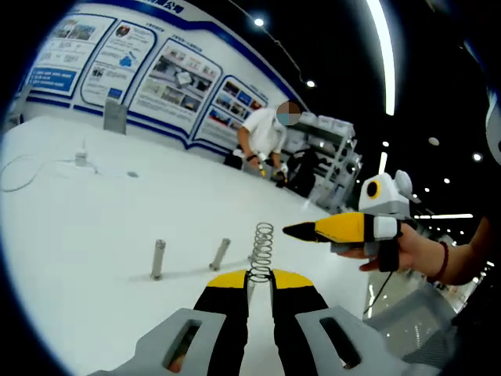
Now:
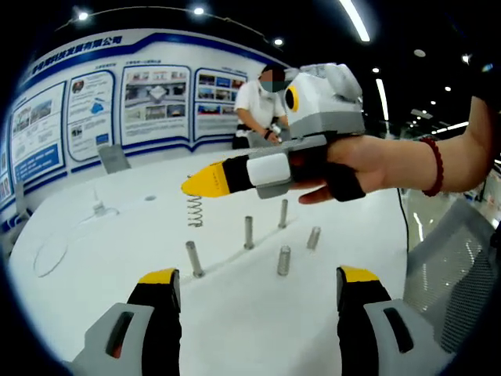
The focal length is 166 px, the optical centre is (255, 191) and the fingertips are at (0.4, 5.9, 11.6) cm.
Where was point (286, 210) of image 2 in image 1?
[262, 246]
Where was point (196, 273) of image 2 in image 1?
[153, 275]
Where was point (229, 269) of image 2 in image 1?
[188, 282]
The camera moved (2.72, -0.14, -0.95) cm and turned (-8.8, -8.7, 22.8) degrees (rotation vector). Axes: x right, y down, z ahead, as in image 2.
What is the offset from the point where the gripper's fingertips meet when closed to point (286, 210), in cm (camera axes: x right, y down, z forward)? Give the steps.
Match in image 1: (262, 246)
Lens distortion: small
With the camera's turn undone = (262, 246) rotated by (8.8, 8.7, -22.8) degrees = (302, 209)
Disparity in x = 302 - 286 = 16 px
Pixels from centre = 302 - 255 = 47 px
Depth = (focal length * move right - pixels from centre * move ahead) / disparity = (166 * 2.72 - 47 * (-0.95)) / 16 = (451.52 - (-44.65)) / 16 = 496.17 / 16 = 31.0 cm
Right of the camera = (x - centre x) * depth / focal length = (286 - 255) * 31.0 / 166 = 5.8 cm
Down from the camera = (y - centre y) * depth / focal length = (210 - 191) * 31.0 / 166 = 3.5 cm
Offset = (right, down, depth) - fingertips = (5.8, 3.5, 31.0) - (0.4, 5.9, 11.6) = (5.4, -2.4, 19.4) cm
Between the fingers? no
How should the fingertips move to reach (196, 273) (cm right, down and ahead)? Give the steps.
Match in image 1: (153, 275)
Lens distortion: too large to triangulate
Estimated depth: about 19.8 cm
Right of the camera: about -8.0 cm
Down from the camera: about 11.2 cm
Offset = (right, down, depth) - fingertips = (-8.0, 11.2, 19.8) - (0.4, 5.9, 11.6) = (-8.4, 5.3, 8.2) cm
Between the fingers? no
